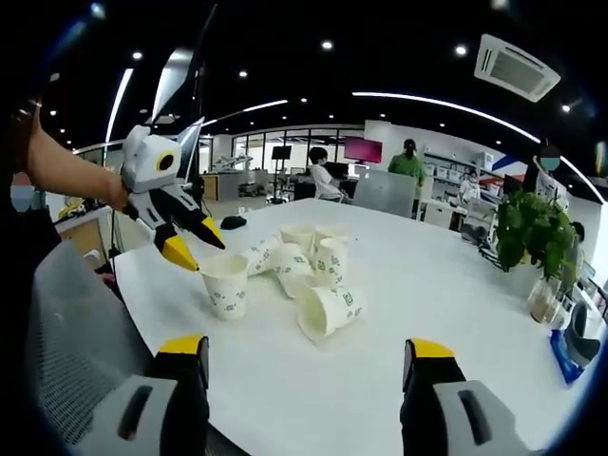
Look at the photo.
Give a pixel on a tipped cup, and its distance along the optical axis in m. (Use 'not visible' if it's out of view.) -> (328, 309), 0.24 meters
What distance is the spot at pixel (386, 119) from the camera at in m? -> 4.20
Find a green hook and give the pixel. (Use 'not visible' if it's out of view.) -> not visible
